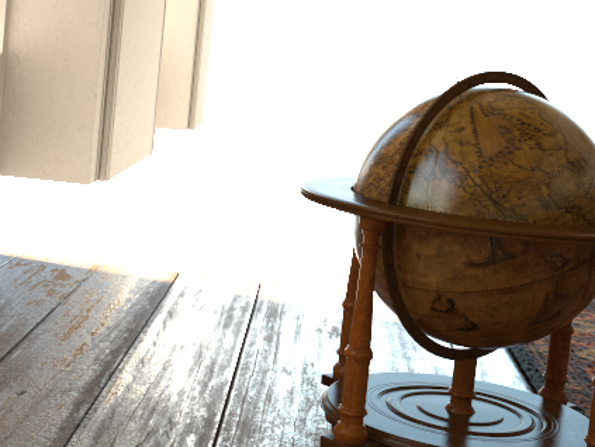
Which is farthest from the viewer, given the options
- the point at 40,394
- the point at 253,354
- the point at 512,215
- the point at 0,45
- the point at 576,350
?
the point at 0,45

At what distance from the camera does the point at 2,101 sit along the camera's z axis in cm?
1144

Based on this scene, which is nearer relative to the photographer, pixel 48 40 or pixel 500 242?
pixel 500 242

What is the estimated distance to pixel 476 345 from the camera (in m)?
4.30

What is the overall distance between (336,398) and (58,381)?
1.28 meters

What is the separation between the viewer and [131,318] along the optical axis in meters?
6.38

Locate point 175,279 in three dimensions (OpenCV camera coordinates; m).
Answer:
(-0.74, 0.34, 7.57)

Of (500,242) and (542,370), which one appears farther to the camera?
(542,370)

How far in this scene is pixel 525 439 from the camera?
4.28 metres

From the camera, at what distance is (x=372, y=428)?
420cm

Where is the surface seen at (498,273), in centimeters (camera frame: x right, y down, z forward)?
(63, 15, 402)

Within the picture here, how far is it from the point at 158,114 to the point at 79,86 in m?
7.92

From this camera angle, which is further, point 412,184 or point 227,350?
point 227,350

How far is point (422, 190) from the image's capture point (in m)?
4.06

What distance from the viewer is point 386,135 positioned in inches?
170

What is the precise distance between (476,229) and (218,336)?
2624 mm

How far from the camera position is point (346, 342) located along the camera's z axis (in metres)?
4.88

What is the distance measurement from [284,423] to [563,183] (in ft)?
5.12

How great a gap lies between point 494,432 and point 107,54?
8.06 metres

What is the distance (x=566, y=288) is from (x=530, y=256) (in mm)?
192

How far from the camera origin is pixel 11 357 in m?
5.39

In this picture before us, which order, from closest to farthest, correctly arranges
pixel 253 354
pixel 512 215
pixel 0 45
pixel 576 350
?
pixel 512 215 → pixel 253 354 → pixel 576 350 → pixel 0 45

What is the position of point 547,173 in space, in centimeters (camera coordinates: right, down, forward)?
(78, -16, 403)
